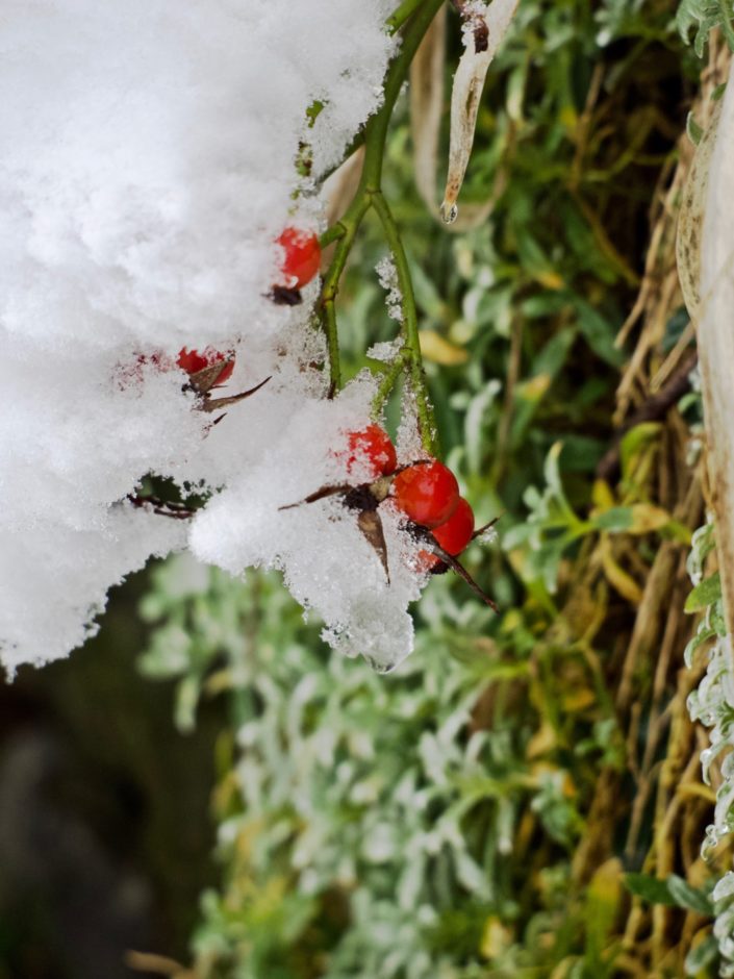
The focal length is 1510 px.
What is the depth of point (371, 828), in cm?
39.1
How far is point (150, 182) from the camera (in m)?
0.20
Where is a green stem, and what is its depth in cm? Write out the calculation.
Location: (409, 326)
Opposite edges: (378, 191), (432, 453)
Span in the image = √((432 − 378)² + (453 − 191)²) = 268 px
Physical span ≈ 4.0 cm
Distance = focal length × physical span ÷ span in the image = 1510 × 4.0 ÷ 268 = 22.5 cm
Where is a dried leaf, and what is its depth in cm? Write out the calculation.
Location: (694, 218)
Opposite edges: (688, 314), (715, 103)
Span in the image = √((715 − 688)² + (314 − 103)²) = 213 px
Physical span ≈ 3.0 cm
Distance = focal length × physical span ÷ span in the image = 1510 × 3.0 ÷ 213 = 21.3 cm
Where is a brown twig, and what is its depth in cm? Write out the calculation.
Location: (650, 412)
Opposite edges: (597, 477), (697, 354)
Span in the image = √((697 − 597)² + (477 − 354)²) = 159 px
Physical span ≈ 3.3 cm
Distance = focal length × physical span ÷ span in the image = 1510 × 3.3 ÷ 159 = 31.3 cm
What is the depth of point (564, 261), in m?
0.34
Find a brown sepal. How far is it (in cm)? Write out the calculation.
Location: (374, 536)
Opposite edges: (364, 510), (389, 582)
Span in the image = √((389 − 364)² + (582 − 510)²) = 76 px
Physical span ≈ 1.1 cm
Distance = focal length × physical span ÷ span in the image = 1510 × 1.1 ÷ 76 = 21.9 cm
